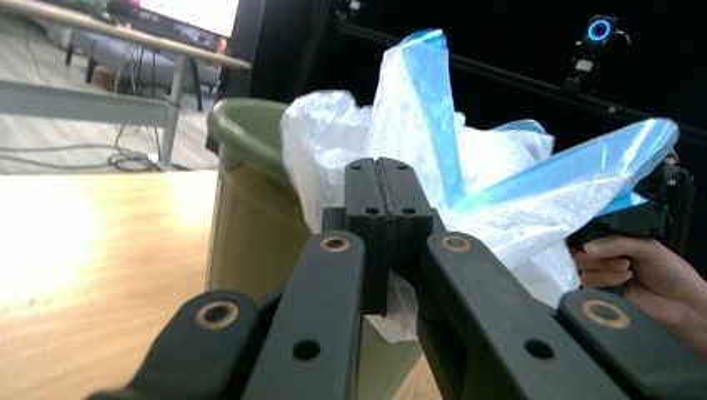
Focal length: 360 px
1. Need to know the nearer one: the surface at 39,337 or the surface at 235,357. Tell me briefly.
That's the surface at 235,357.
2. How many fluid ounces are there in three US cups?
Three US cups contain 24 US fluid ounces.
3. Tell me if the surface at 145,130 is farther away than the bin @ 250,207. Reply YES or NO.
YES
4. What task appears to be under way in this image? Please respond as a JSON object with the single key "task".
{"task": "handling a plastic bag at a bin"}
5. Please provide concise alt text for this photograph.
Gripper holding plastic at a bin
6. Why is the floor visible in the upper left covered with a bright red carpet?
The floor there is not covered with a red carpet; it is a pale, wood-look floor.
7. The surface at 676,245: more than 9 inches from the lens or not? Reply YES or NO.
YES
